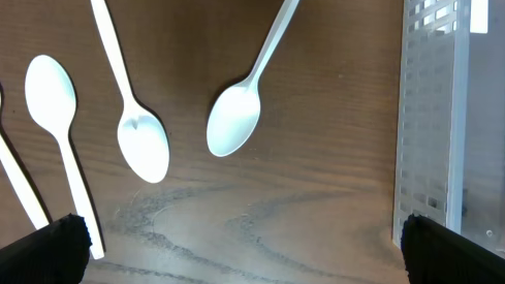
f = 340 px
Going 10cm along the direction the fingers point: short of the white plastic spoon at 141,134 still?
yes
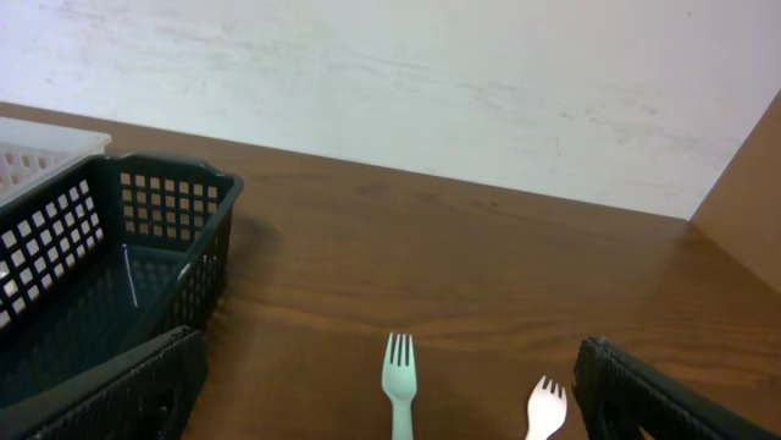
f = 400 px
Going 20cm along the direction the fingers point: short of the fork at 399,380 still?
no
